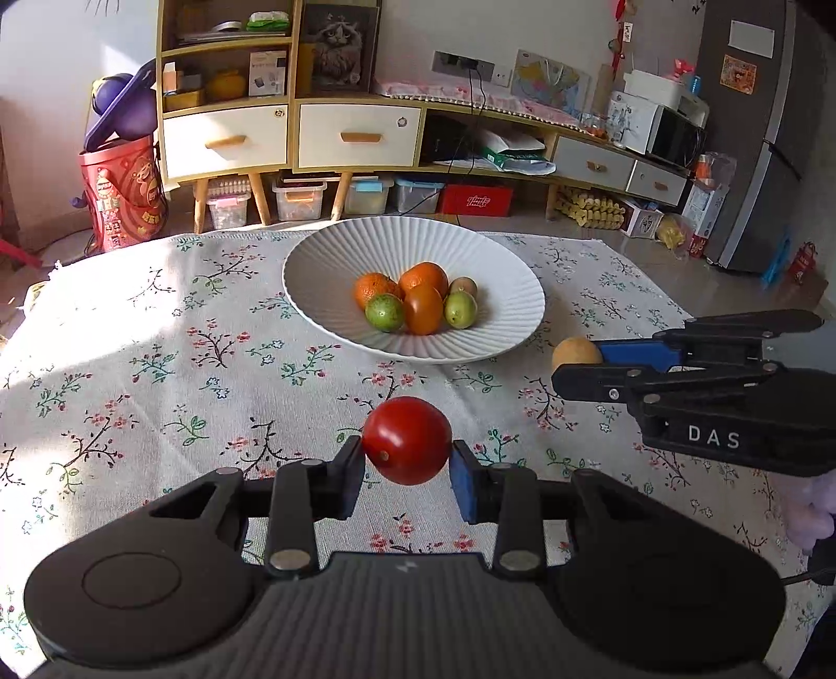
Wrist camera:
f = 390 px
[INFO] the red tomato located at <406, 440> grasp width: 34 mm
